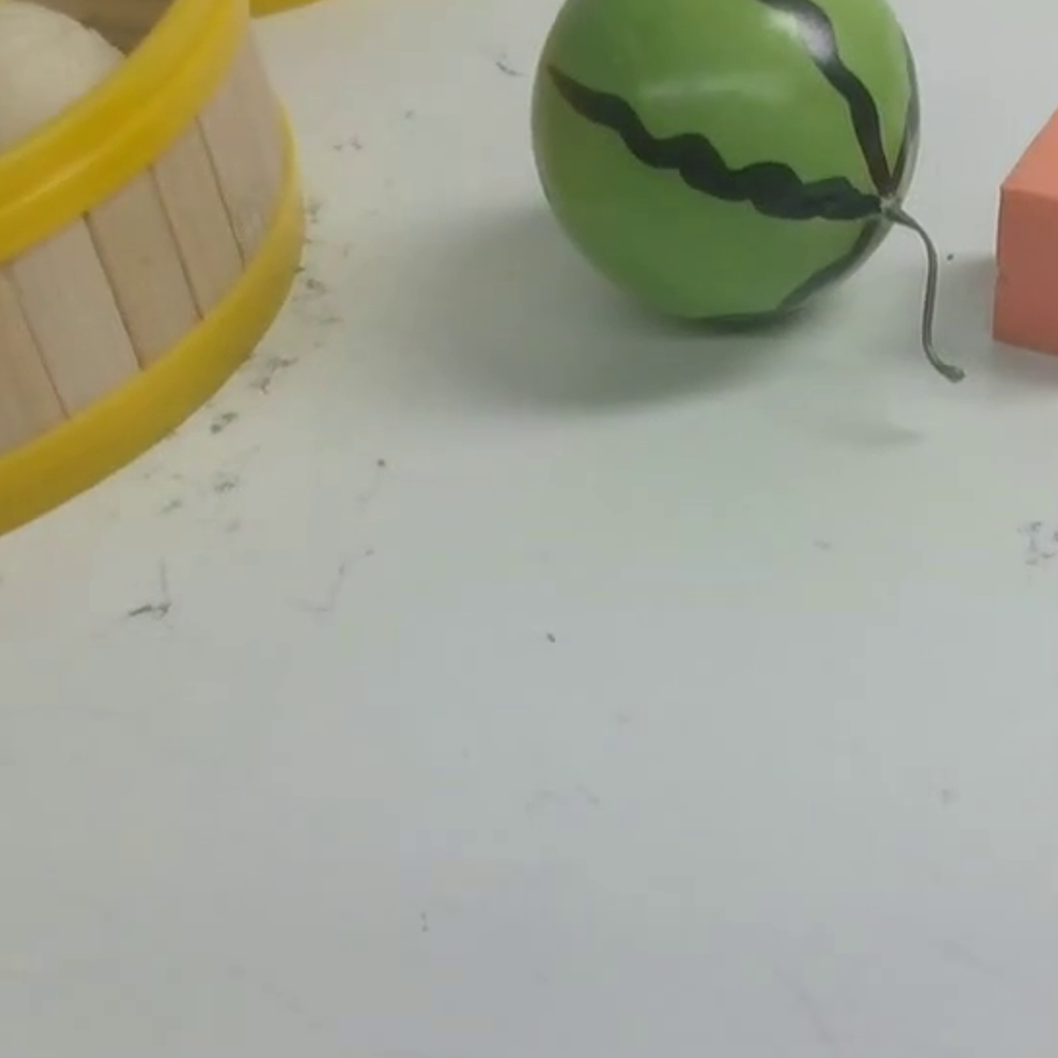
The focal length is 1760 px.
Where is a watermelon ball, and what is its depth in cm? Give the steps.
Pixel: (721, 113)
Opposite edges: (532, 121), (916, 115)
Apparent span = √((916 − 532)² + (121 − 115)²) = 384 px
Real span ≈ 7.3 cm
Distance = focal length × real span / apparent span = 1760 × 7.3 / 384 = 33.5 cm
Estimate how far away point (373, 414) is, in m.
0.359
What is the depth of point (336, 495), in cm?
34.2
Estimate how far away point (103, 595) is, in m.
0.328
